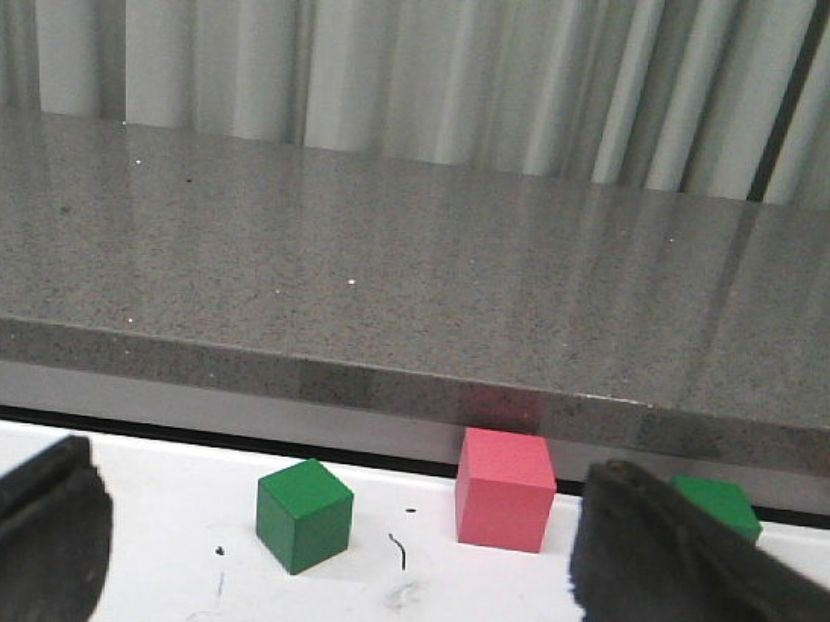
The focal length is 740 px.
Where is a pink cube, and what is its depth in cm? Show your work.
Pixel: (506, 478)
Edge pixels: (497, 547), (512, 434)
Apparent size = √((512 - 497)² + (547 - 434)²) = 114 px
Real size ≈ 8.2 cm
Depth = focal length · real size / apparent size = 740 · 8.2 / 114 = 53.2 cm
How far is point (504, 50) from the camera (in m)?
1.063
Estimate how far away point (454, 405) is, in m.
0.574
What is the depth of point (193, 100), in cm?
114.7
